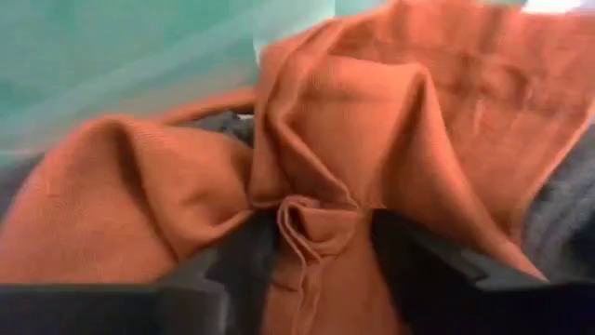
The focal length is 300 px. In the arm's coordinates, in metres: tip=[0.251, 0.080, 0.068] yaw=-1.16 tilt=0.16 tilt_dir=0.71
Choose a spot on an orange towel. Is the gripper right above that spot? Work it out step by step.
Orange towel: at (344, 150)
Where the gripper would land: (330, 219)
Gap right in the image: about 0.004 m
Gap up in the image: about 0.026 m
Image right, in the arm's axes = (cos(yaw), sin(yaw)) = (cos(-1.16), sin(-1.16)) = (0.399, -0.917)
Image up, in the arm's axes = (-sin(yaw), cos(yaw)) = (0.917, 0.399)
Move = gap right * image right + gap up * image up = 0.004 * (0.399, -0.917) + 0.026 * (0.917, 0.399) = (0.025, 0.007) m
Goal = tip + move = (0.251, 0.080) + (0.025, 0.007) = (0.276, 0.087) m
Length of the move = sqrt(0.025^2 + 0.007^2) = 0.026 m
Lined up (within 0.02 m)? 0.026 >= 0.02, so no
